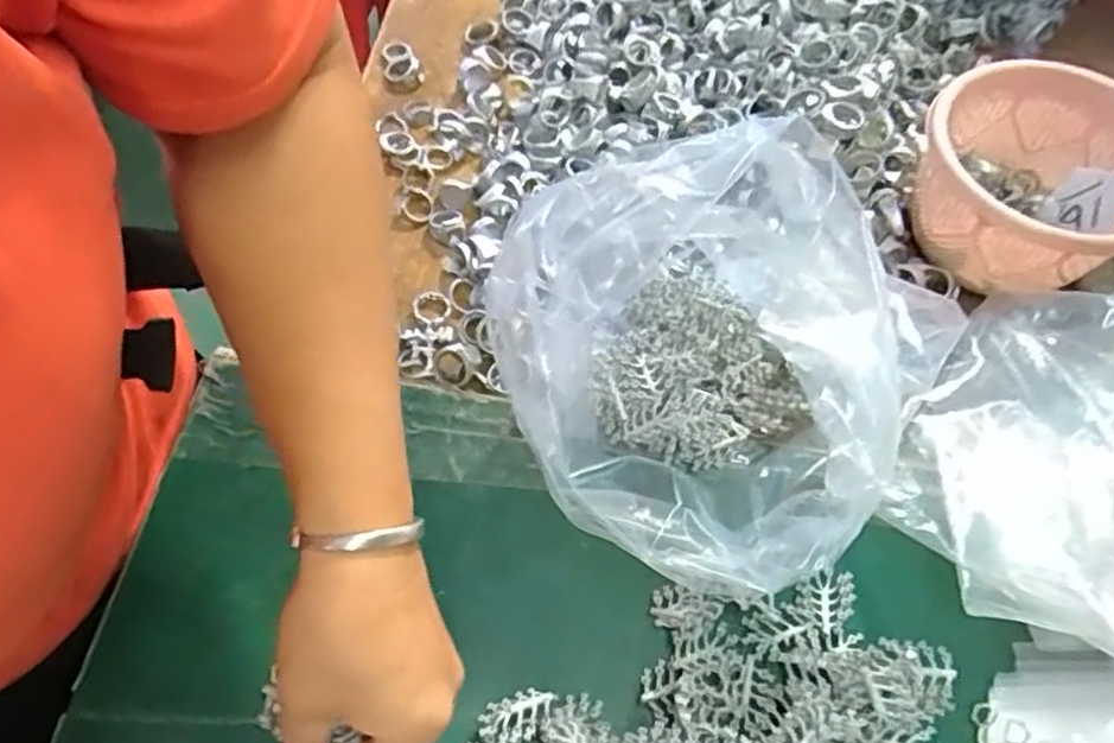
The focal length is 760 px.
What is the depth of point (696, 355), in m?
0.29
